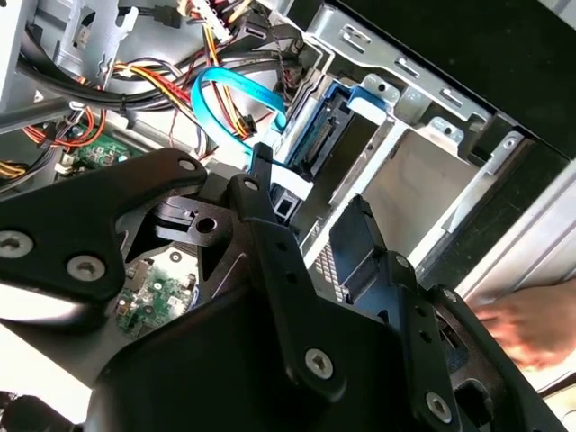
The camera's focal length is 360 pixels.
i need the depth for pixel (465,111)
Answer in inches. 5.6in.
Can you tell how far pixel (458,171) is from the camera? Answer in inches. 7.4in.
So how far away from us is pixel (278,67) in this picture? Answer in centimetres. 22.6cm.
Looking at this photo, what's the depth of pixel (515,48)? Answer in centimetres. 12.8cm.
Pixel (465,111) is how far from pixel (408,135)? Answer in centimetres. 15.1cm.
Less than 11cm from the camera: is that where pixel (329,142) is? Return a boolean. False
